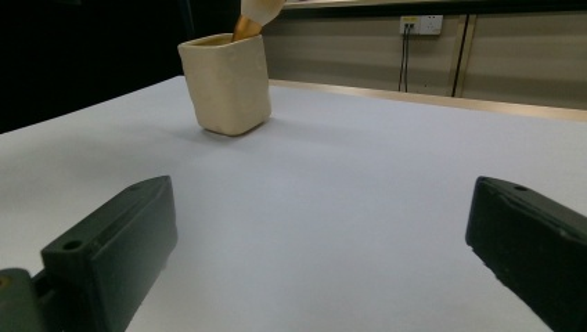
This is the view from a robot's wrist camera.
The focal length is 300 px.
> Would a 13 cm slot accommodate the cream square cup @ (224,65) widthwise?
yes
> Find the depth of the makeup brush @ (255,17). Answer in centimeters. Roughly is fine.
around 33 cm
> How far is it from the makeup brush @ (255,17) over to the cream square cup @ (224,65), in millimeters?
around 67 mm
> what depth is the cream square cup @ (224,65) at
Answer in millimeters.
around 323 mm
